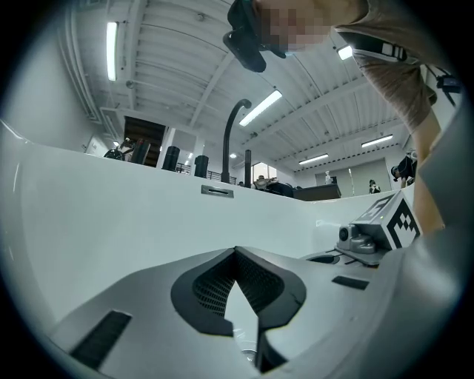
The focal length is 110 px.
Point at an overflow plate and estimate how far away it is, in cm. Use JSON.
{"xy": [217, 192], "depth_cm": 35.2}
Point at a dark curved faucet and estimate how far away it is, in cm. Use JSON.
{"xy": [227, 143], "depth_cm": 44.1}
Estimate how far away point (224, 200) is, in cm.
36.0
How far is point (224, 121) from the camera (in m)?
2.87
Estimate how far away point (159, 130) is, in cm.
278.6
